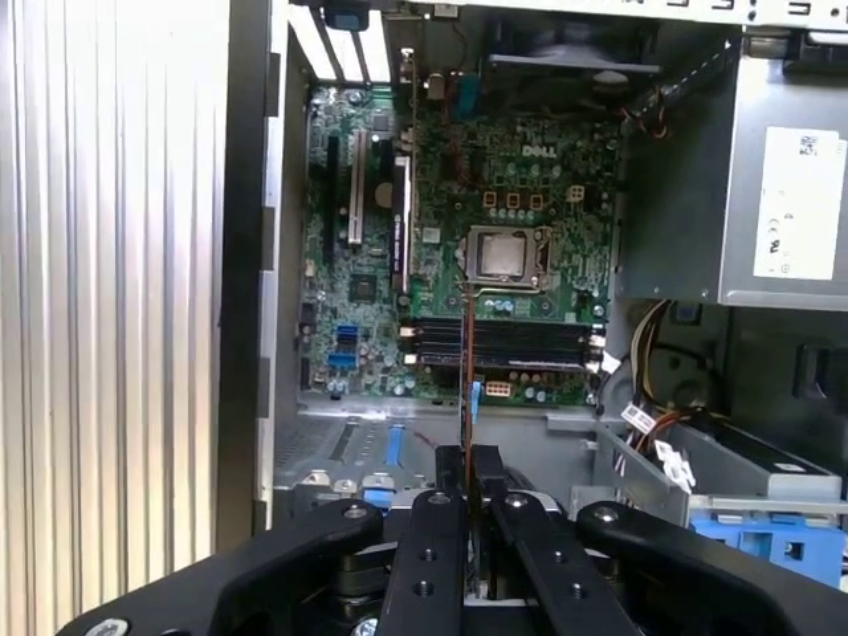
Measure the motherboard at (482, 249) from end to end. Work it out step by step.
Real size ≈ 24.6 cm
Endpoints: (305, 241), (612, 255)
Apparent size = √((612 − 305)² + (255 − 241)²) = 307 px
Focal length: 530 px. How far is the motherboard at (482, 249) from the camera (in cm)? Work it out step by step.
Depth = focal length × real size / apparent size = 530 × 24.6 / 307 = 42.5 cm
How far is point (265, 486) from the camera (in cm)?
27.6
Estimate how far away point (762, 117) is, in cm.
27.3
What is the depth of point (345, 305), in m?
0.421
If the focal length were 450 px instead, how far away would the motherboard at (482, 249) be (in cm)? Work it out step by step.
Depth = focal length × real size / apparent size = 450 × 24.6 / 307 = 36.1 cm
